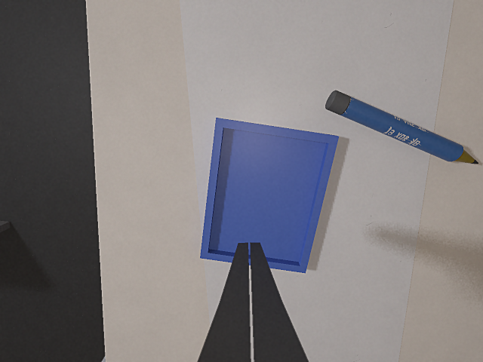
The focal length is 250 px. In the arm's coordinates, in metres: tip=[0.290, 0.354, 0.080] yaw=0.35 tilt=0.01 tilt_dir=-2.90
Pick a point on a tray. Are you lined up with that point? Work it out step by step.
Tray: at (266, 191)
Going straight down, the gripper lands at: (249, 199)
Offset right in the picture: about 0.016 m
Offset up in the picture: about 0.008 m
Picture right, in the arm's axes = (cos(yaw), sin(yaw)) = (cos(0.35), sin(0.35)) = (0.939, 0.343)
Picture up, in the arm's axes = (-sin(yaw), cos(yaw)) = (-0.343, 0.939)
Move = offset right * picture right + offset up * picture up = 0.016 * (0.939, 0.343) + 0.008 * (-0.343, 0.939) = (0.012, 0.013) m
New position = tip + move = (0.290, 0.354) + (0.012, 0.013) = (0.302, 0.367) m
Distance to move = sqrt(0.012^2 + 0.013^2) = 0.018 m
Lined up (within 0.02 m)? 0.018 < 0.02, so yes
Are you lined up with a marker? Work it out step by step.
Marker: at (397, 128)
Going straight down, the gripper lands at: (249, 199)
Offset right in the picture: about 0.122 m
Offset up in the picture: about 0.064 m
Picture right, in the arm's axes = (cos(yaw), sin(yaw)) = (cos(0.35), sin(0.35)) = (0.939, 0.343)
Picture up, in the arm's axes = (-sin(yaw), cos(yaw)) = (-0.343, 0.939)
Move = offset right * picture right + offset up * picture up = 0.122 * (0.939, 0.343) + 0.064 * (-0.343, 0.939) = (0.093, 0.102) m
New position = tip + move = (0.290, 0.354) + (0.093, 0.102) = (0.383, 0.456) m
Distance to move = sqrt(0.093^2 + 0.102^2) = 0.138 m
Lined up (within 0.02 m)? 0.138 >= 0.02, so no
